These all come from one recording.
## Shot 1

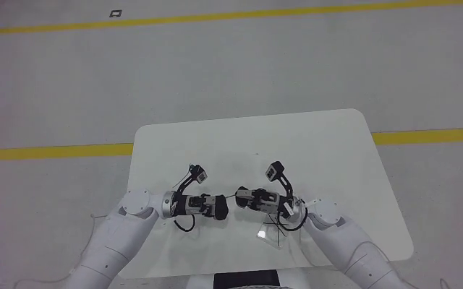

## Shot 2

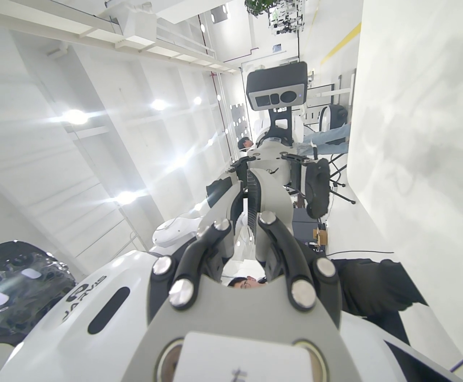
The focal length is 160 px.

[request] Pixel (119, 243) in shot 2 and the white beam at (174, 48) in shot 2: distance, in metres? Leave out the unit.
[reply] 5.46
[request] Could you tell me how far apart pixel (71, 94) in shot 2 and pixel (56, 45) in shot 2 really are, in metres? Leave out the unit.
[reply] 0.87
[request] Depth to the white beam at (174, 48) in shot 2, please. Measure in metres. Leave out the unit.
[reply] 4.53
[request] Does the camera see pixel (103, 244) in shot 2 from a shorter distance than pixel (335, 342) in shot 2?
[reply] no
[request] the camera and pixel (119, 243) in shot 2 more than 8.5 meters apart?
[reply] no
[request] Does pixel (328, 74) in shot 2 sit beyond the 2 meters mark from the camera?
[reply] yes
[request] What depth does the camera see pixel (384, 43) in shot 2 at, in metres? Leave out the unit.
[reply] 0.27
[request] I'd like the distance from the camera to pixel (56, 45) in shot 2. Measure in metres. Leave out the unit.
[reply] 3.11
